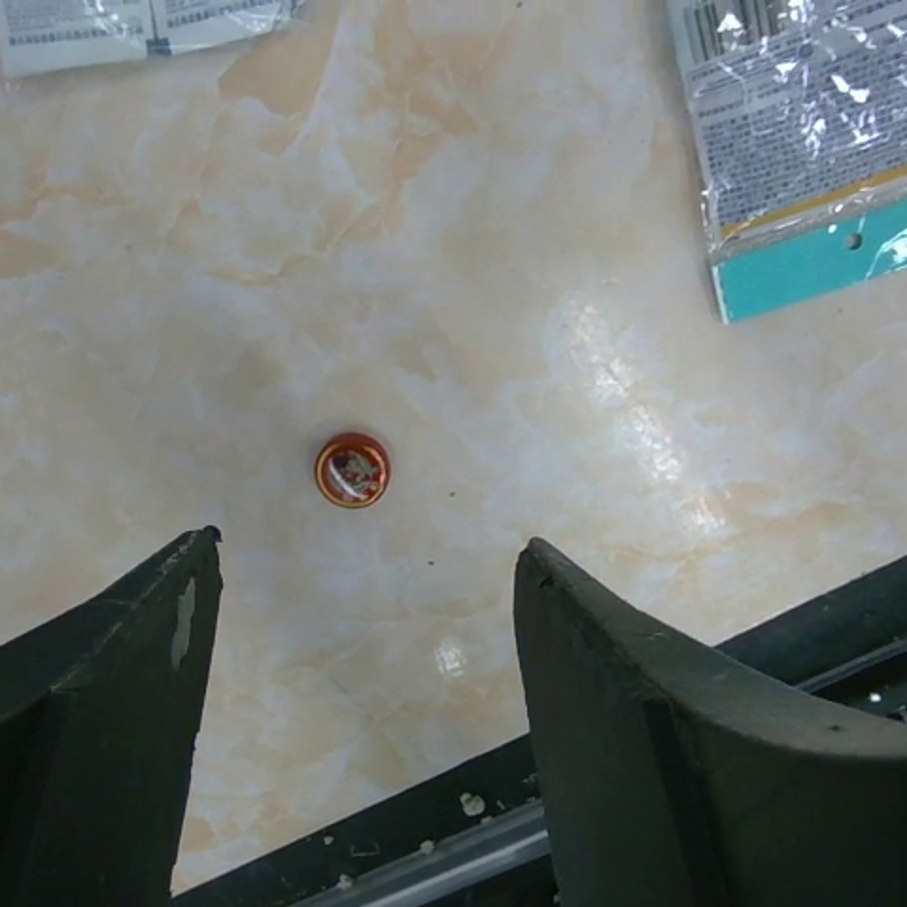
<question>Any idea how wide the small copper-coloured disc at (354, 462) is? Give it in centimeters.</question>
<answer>2.5</answer>
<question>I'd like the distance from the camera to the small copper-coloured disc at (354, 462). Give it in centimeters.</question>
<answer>28.1</answer>
